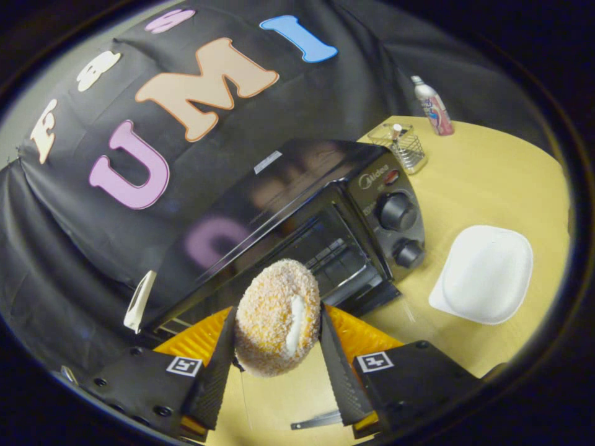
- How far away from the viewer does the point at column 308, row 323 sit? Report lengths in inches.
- Maybe 4.2 inches.
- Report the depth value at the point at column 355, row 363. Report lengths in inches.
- The point at column 355, row 363 sits about 2.5 inches away.
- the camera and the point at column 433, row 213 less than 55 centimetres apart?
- yes
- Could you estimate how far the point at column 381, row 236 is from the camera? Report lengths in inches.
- Somewhere near 6.4 inches.
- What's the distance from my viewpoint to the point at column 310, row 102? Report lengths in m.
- That's 0.527 metres.
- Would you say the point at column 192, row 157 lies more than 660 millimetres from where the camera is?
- no
